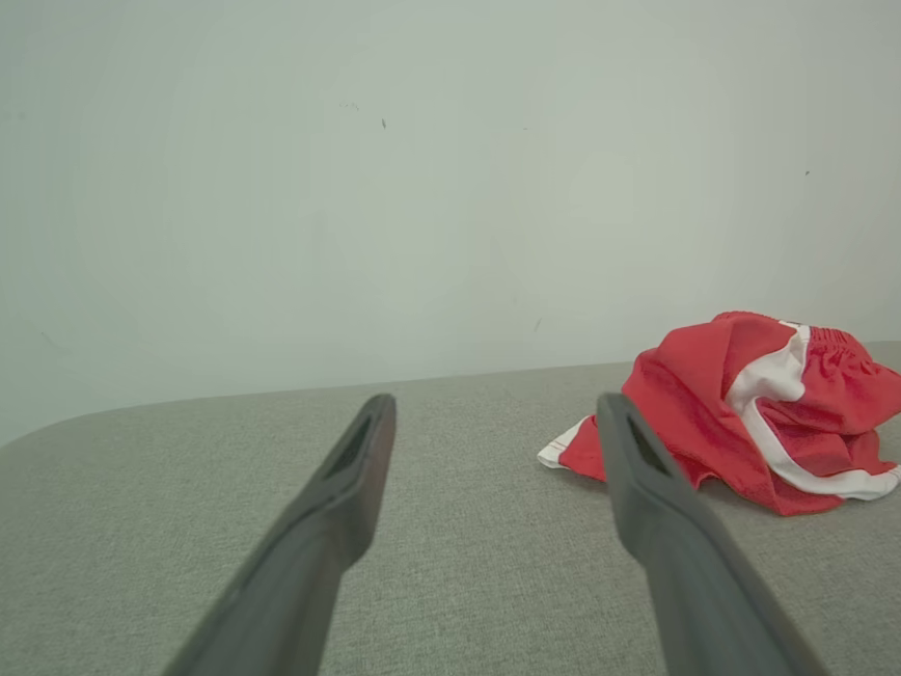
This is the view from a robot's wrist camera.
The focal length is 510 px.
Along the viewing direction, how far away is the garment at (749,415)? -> I'd estimate 30.5 cm.
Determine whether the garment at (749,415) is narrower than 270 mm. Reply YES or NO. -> YES
